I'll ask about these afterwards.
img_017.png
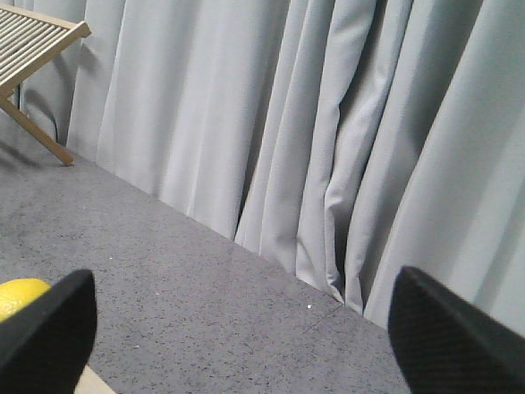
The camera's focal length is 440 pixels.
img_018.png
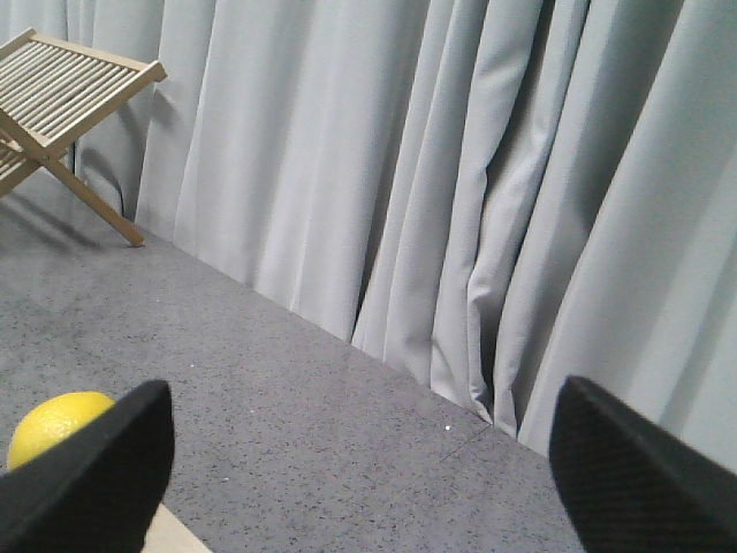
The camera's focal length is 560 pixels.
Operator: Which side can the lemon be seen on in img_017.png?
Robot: Left
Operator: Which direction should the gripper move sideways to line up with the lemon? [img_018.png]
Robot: Left
